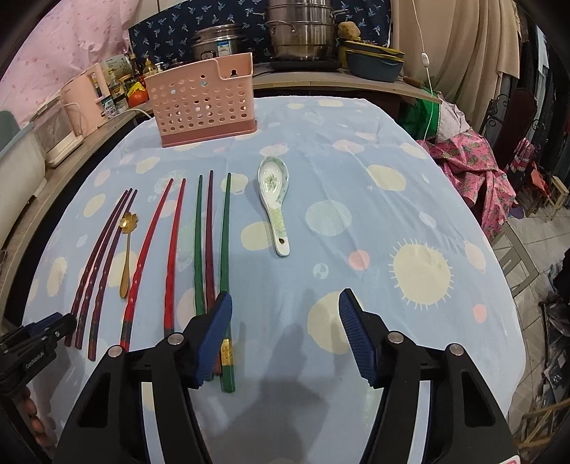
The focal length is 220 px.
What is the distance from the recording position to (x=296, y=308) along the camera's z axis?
160mm

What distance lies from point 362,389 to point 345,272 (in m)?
0.094

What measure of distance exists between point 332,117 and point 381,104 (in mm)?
461

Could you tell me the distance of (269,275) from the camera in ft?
0.587

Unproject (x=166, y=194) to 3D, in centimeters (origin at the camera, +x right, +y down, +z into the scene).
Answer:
(-15.5, -5.8, 25.1)

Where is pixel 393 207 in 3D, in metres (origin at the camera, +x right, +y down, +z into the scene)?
(0.117, -0.035, 0.220)

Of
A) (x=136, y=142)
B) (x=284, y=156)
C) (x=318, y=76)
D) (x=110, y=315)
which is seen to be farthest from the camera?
(x=318, y=76)

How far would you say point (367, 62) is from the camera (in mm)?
544

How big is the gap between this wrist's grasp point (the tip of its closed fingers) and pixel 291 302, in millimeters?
36

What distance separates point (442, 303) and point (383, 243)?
0.080 m

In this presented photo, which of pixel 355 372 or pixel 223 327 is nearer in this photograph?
pixel 223 327

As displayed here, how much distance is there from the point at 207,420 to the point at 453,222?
1.006ft

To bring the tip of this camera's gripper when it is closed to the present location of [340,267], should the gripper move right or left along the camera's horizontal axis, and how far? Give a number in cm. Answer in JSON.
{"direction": "right", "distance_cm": 4.4}

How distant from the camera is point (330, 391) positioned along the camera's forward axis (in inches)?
4.76

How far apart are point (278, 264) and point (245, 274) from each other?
0.029 meters

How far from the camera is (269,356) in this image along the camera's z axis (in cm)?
13.9

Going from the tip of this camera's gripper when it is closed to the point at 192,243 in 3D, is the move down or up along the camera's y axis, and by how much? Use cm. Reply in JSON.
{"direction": "up", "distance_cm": 3.3}

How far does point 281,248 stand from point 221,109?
0.896ft

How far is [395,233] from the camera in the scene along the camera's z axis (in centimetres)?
19.8

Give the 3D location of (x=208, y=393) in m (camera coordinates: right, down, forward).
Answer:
(-0.055, 0.107, 0.120)

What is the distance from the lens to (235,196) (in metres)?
0.239

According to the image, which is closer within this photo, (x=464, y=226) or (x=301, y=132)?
(x=464, y=226)

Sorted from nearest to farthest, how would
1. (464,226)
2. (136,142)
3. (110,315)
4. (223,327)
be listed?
(223,327) < (110,315) < (464,226) < (136,142)

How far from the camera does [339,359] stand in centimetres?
13.5

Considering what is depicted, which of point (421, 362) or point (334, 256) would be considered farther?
point (334, 256)

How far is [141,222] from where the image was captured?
0.225 m

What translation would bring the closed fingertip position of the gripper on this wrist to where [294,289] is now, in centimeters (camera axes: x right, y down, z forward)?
(0.5, 0.2, 4.1)
